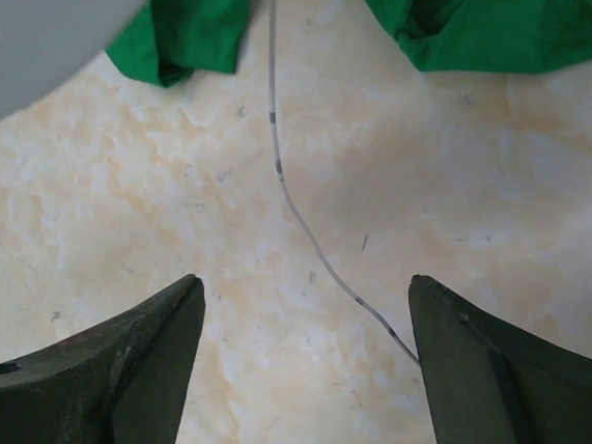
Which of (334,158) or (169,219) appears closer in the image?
(334,158)

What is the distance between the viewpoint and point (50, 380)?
0.227 ft

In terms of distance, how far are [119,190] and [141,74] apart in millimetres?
72

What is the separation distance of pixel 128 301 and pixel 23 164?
14.2cm

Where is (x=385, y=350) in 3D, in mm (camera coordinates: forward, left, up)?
(204, -41, -59)

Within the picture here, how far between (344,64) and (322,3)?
0.042 meters

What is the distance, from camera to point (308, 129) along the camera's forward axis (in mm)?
240

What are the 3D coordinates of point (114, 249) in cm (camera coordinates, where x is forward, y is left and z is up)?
(28.0, 11.1, -1.7)

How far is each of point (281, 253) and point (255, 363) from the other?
0.057 meters

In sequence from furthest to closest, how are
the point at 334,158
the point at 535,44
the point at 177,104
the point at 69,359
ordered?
the point at 177,104
the point at 334,158
the point at 535,44
the point at 69,359

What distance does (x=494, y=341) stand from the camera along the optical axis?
0.285ft

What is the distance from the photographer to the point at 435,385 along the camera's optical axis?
0.119m

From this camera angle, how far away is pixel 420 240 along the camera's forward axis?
0.206 meters

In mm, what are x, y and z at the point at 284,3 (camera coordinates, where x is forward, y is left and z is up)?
(259, 6, 126)

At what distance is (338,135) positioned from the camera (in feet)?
0.761

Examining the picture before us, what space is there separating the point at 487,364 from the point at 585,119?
0.505ft

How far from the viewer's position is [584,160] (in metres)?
0.184

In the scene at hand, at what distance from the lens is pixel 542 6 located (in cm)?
17.0

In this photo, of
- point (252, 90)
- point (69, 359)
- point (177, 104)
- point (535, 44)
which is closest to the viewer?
point (69, 359)

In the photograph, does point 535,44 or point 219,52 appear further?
point 219,52

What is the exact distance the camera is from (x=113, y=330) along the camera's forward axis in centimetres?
9.9

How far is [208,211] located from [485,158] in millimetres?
149

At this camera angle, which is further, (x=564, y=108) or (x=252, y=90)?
(x=252, y=90)
